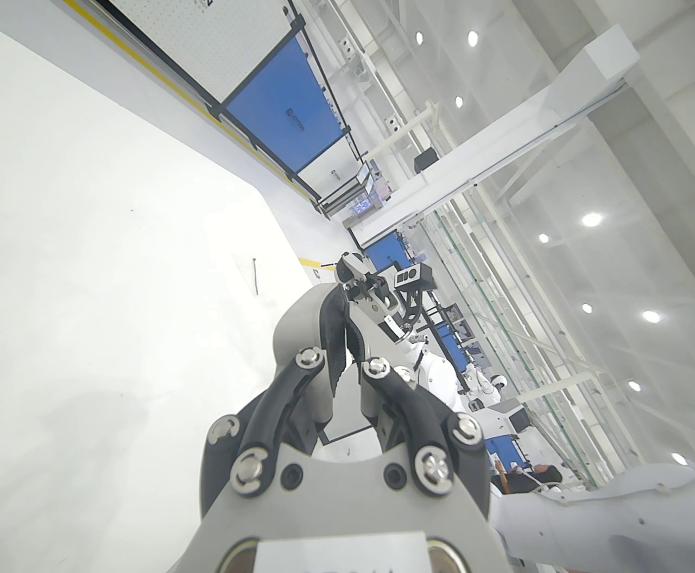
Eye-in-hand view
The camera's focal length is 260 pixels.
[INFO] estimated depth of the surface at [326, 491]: 0.2 feet
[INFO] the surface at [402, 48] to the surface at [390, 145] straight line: 5.3 feet
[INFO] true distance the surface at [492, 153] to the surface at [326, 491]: 12.0 feet
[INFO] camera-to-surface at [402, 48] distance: 13.3 feet
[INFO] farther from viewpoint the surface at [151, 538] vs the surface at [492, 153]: the surface at [492, 153]
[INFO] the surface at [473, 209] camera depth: 13.8 feet
